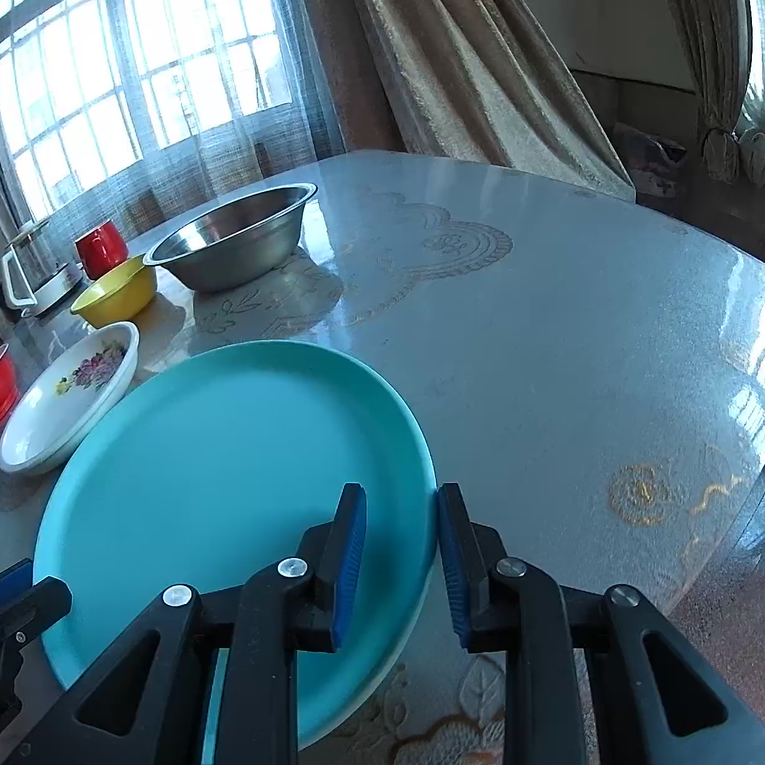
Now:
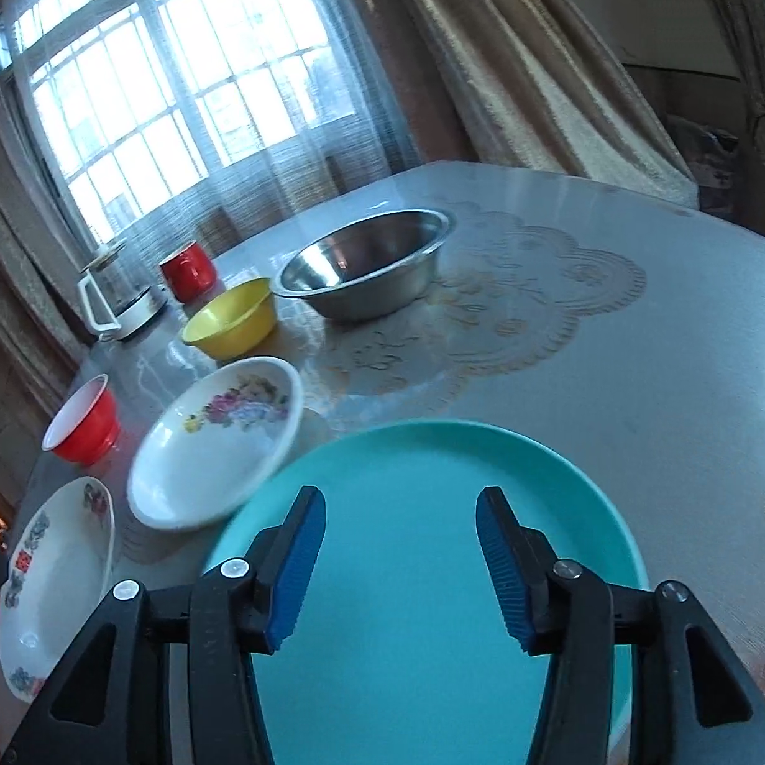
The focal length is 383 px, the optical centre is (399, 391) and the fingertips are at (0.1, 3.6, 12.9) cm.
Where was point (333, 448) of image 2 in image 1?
[142, 389]
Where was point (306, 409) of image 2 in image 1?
[143, 369]
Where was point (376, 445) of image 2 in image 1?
[170, 381]
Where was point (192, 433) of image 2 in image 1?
[61, 395]
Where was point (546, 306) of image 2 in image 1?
[389, 272]
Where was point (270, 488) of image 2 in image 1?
[96, 432]
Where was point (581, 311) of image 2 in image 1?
[424, 276]
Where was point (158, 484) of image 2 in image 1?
[25, 438]
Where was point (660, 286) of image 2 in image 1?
[525, 253]
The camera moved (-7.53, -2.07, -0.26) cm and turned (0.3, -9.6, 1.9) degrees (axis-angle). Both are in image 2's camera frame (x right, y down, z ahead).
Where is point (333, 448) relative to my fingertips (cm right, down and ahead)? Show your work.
In image 1: (142, 389)
Lens distortion: too large to triangulate
Depth ≈ 20.1 cm
Right of the camera = (x − centre x) × depth / focal length = (333 − 399) × 20.1 / 383 = -3.5 cm
Down from the camera = (y − centre y) × depth / focal length = (448 − 391) × 20.1 / 383 = 3.0 cm
Offset = (right, down, depth) − fingertips = (-3.5, 3.0, 20.1) − (0.1, 3.6, 12.9) = (-3.6, -0.6, 7.2) cm
Between the fingers? no
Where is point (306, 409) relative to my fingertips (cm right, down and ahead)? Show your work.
In image 1: (143, 369)
Lens distortion: too large to triangulate
Depth ≈ 26.3 cm
Right of the camera = (x − centre x) × depth / focal length = (306 − 399) × 26.3 / 383 = -6.4 cm
Down from the camera = (y − centre y) × depth / focal length = (409 − 391) × 26.3 / 383 = 1.2 cm
Offset = (right, down, depth) − fingertips = (-6.4, 1.2, 26.3) − (0.1, 3.6, 12.9) = (-6.5, -2.4, 13.4) cm
Between the fingers? no
